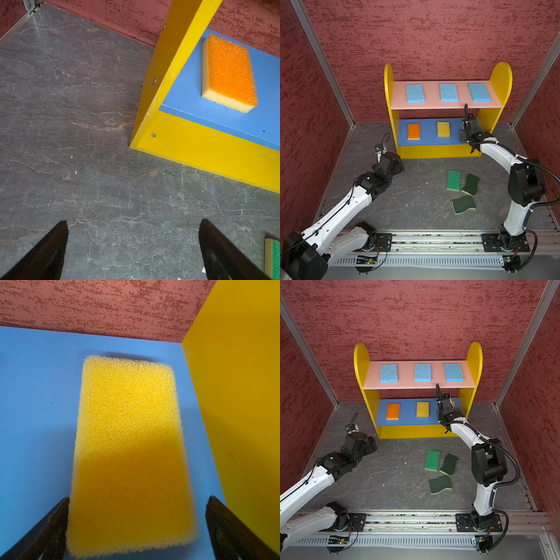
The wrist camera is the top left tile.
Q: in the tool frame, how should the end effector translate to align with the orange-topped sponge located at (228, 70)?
136 mm to the right, 69 mm up
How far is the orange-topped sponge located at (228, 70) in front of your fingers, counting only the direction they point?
about 174 mm
